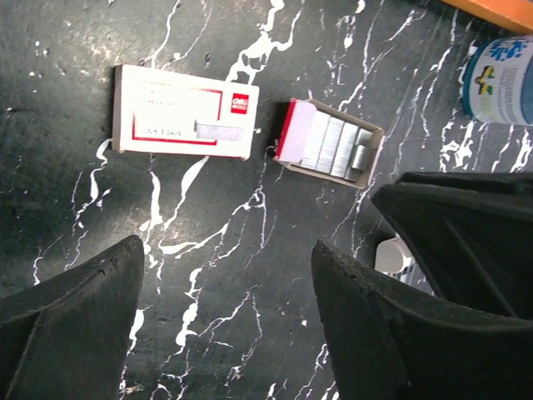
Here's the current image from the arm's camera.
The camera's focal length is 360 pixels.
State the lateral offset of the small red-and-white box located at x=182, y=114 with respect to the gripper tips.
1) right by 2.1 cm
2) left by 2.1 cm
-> 2) left by 2.1 cm
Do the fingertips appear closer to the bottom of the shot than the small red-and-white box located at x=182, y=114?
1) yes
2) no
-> 1) yes
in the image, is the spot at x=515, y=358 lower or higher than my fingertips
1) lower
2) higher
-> 1) lower
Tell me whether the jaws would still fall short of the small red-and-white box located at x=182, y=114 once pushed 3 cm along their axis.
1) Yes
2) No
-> 1) Yes
